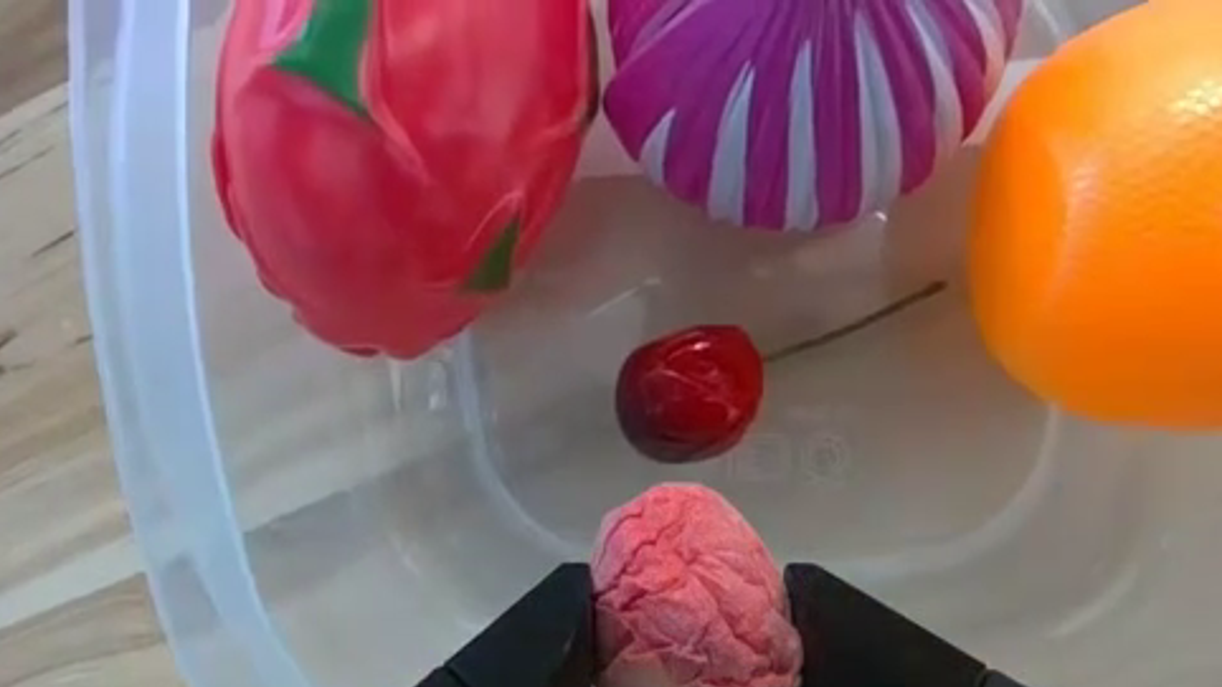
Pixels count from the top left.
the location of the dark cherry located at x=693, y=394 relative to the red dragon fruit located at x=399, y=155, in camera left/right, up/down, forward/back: 0.035 m to the right, 0.025 m down and 0.026 m forward
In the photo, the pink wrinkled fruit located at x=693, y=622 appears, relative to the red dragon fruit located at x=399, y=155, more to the right.
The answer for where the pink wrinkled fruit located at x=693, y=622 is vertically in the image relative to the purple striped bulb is down.
